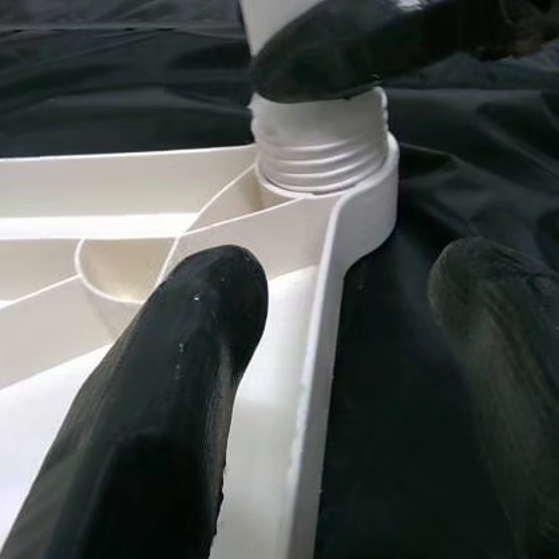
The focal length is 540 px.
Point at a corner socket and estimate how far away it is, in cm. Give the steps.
Pixel: (324, 163)
Endpoints: (255, 146), (387, 139)
Size in the image = sqrt((387 - 255)^2 + (146 - 139)^2) = 132 px
True size: about 4.4 cm
Depth = focal length * true size / size in the image = 540 * 4.4 / 132 = 18.0 cm
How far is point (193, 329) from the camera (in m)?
0.067
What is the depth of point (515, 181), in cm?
22.1
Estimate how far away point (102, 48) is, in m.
0.382
